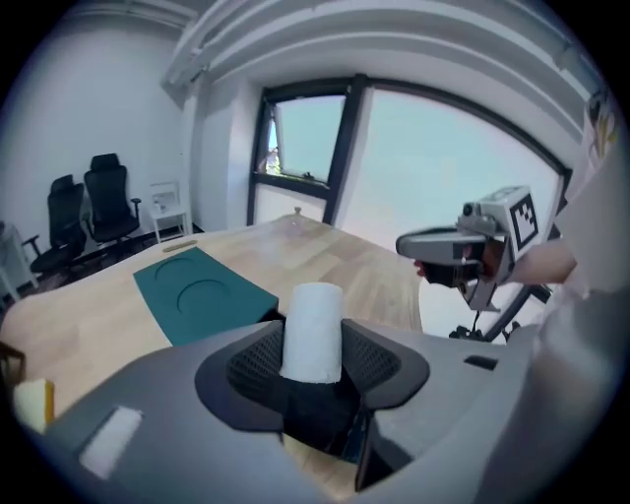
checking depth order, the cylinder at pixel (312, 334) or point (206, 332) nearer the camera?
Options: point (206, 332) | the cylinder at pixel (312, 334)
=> the cylinder at pixel (312, 334)
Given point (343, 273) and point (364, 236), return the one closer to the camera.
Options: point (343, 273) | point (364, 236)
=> point (343, 273)
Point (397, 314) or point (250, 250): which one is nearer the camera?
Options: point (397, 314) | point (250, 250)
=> point (397, 314)
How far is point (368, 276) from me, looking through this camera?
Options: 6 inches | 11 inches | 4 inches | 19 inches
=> 19 inches
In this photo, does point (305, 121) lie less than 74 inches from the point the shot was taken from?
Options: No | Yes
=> Yes
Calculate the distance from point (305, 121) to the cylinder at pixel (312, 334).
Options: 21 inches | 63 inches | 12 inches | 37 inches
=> 63 inches
